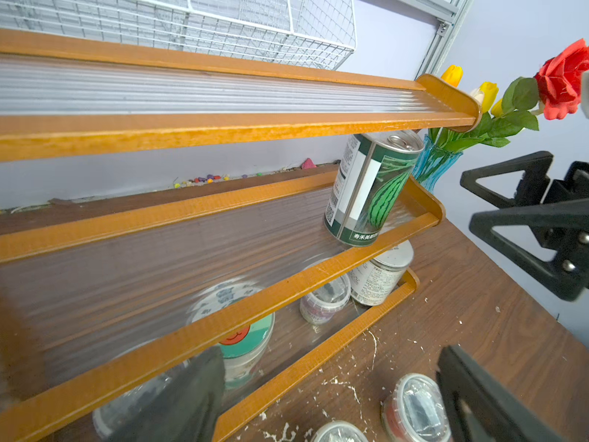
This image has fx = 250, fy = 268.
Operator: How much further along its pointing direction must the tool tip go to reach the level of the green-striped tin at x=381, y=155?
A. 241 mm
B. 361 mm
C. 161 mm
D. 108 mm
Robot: C. 161 mm
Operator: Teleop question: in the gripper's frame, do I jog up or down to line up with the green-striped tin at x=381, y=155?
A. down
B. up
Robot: B. up
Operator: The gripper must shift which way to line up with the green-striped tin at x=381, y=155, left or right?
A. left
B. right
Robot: B. right
